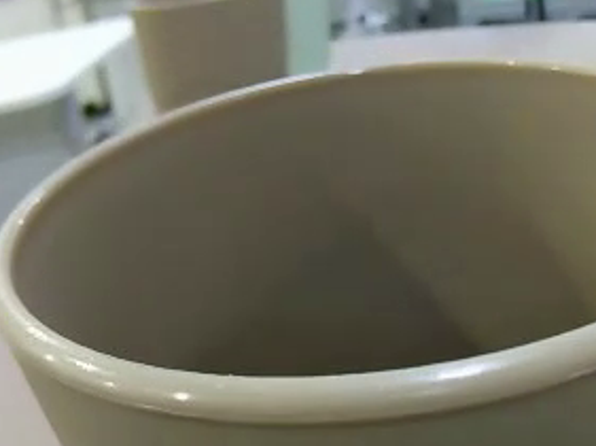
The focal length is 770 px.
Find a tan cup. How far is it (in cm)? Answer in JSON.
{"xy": [211, 32], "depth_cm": 36.6}
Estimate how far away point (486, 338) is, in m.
0.135
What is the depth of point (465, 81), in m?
0.118
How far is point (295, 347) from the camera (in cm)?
13.2
